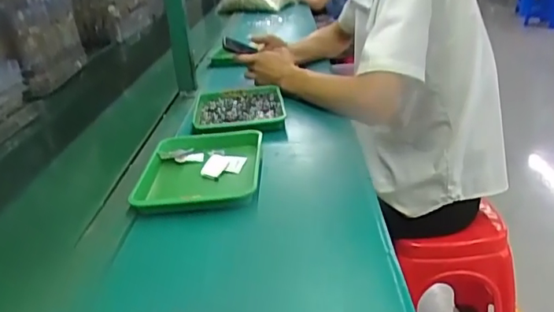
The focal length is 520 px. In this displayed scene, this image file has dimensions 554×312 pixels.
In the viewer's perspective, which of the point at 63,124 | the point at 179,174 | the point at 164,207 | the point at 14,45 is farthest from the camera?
the point at 63,124

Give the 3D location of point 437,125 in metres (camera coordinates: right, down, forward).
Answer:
(0.331, -0.062, 1.066)

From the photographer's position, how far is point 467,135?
105.9cm

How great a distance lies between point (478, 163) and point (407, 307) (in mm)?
693

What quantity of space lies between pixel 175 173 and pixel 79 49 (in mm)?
996

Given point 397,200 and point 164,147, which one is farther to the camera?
point 397,200

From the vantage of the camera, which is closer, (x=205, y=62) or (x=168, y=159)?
(x=168, y=159)

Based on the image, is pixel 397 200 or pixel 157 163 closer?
pixel 157 163

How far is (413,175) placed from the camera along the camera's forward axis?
110.7 cm

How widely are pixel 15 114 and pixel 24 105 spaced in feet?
0.177

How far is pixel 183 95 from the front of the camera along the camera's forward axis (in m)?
1.155

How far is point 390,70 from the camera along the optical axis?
865mm

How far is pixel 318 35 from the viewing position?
4.569ft

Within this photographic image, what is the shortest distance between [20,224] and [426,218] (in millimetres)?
808

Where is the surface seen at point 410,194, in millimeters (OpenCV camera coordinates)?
(274, 78, 1066)

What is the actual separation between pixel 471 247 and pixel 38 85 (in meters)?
1.086

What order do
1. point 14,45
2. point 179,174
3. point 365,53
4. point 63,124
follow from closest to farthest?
point 179,174
point 365,53
point 14,45
point 63,124

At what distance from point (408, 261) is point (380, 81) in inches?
17.11

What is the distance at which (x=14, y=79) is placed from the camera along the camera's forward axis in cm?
108.4

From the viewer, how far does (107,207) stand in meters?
0.633

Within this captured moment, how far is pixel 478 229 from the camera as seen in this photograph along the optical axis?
3.729ft

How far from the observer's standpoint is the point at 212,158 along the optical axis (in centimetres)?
78.5

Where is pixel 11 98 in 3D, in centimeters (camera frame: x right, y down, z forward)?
(-55.8, -12.0, 108.9)
